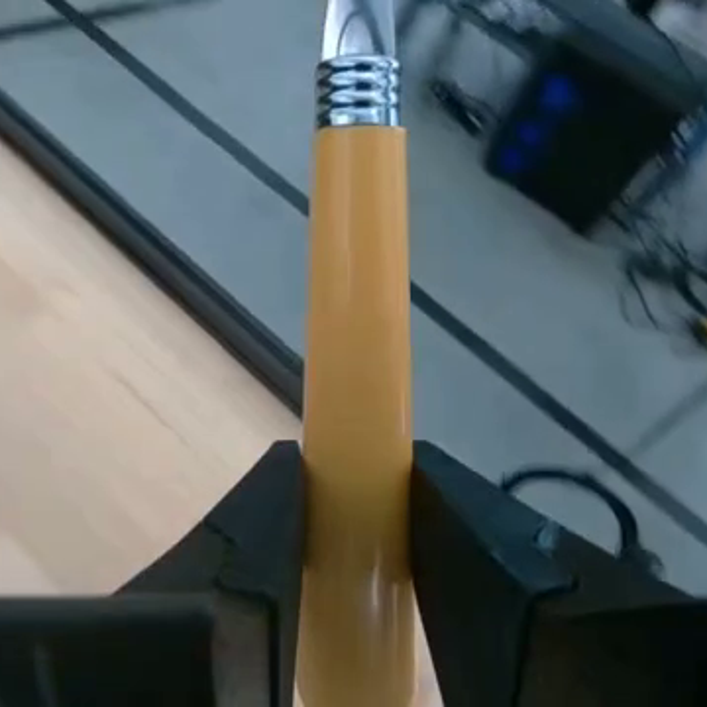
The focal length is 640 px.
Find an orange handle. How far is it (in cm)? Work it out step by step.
Pixel: (356, 651)
Endpoints: (305, 416), (409, 416)
Span in the image = 409 − 305 = 104 px
Actual span ≈ 1.5 cm
Distance from the camera = focal length × actual span ÷ span in the image = 640 × 1.5 ÷ 104 = 9.2 cm
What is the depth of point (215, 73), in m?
2.161
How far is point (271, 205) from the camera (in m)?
1.882
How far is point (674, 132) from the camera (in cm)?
194.1
